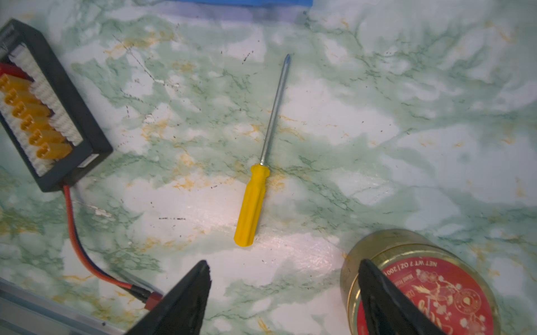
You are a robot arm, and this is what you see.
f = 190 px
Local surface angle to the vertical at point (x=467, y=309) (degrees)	89
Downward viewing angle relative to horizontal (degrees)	81
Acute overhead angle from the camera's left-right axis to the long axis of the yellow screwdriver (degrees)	75
